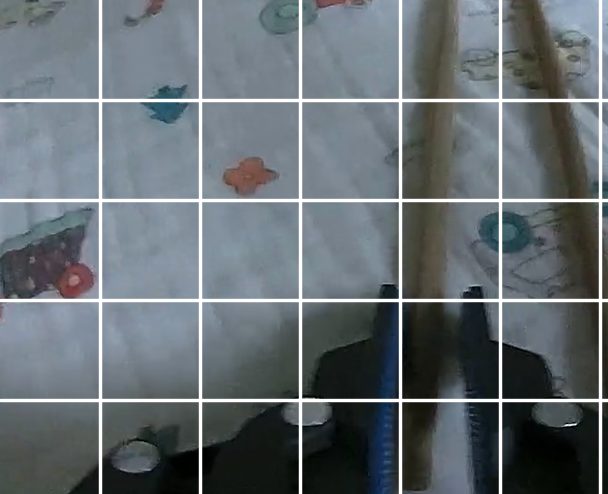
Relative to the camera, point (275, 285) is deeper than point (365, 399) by 5 cm.
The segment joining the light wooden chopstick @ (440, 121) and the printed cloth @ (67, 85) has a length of 13 cm.
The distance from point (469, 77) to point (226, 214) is 9 cm.
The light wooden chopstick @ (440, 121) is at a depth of 16 cm.
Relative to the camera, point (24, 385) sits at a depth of 13 cm.
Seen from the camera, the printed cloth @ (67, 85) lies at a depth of 18 cm.
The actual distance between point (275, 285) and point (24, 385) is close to 7 cm.
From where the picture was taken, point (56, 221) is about 15 cm away.
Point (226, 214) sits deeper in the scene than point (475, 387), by 6 cm.
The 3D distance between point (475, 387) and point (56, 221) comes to 12 cm.
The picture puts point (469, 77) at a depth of 17 cm.
